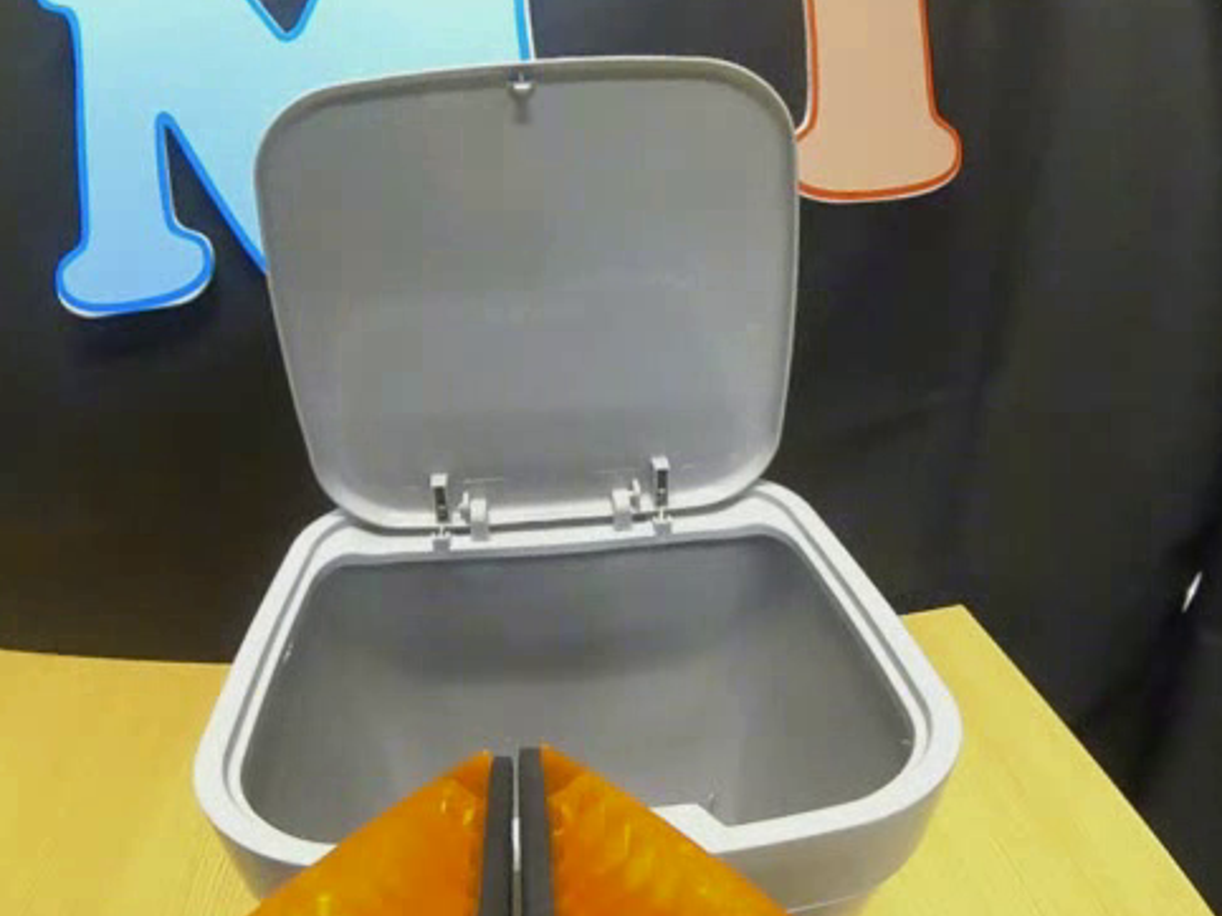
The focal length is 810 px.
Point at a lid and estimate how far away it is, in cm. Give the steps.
Position in the image: (519, 211)
Edges: (275, 313), (792, 270)
Apparent span = sqrt((792 - 275)^2 + (313 - 270)^2) = 519 px
Real span: about 19.5 cm
Distance from the camera = focal length * real span / apparent span = 810 * 19.5 / 519 = 30.4 cm
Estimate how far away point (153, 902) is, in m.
0.392
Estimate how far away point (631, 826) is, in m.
0.112
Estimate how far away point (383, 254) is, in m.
0.285
